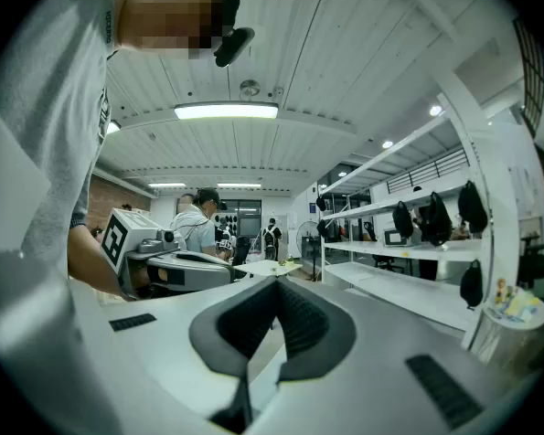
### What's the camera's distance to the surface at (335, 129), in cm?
169.2cm

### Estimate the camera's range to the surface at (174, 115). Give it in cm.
135.1cm

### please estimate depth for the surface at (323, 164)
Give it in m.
2.993m

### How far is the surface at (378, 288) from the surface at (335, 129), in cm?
209.1cm

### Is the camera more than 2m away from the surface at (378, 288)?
no

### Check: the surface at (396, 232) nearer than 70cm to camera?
no

